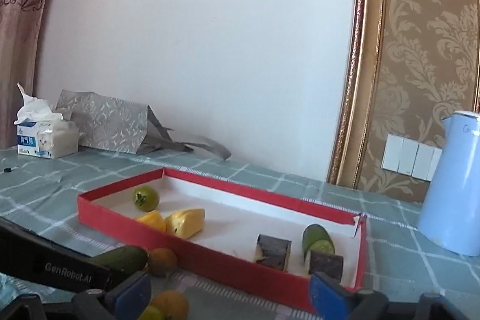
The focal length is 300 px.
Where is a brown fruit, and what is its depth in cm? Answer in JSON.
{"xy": [171, 301], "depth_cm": 20.3}
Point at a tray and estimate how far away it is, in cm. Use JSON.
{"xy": [218, 253], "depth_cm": 25.6}
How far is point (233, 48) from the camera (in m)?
0.820
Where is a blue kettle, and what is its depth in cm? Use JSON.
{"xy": [460, 217], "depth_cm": 39.2}
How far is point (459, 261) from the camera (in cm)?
36.6
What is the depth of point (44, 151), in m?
0.566
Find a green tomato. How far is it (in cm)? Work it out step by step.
Position in the image: (146, 199)
Endpoints: (134, 203), (157, 194)
Size in the image = √((157 - 134)² + (203 - 194)²) = 25 px
Physical size ≈ 3.2 cm
Distance from the camera = focal length × physical size / size in the image = 300 × 3.2 / 25 = 38.4 cm
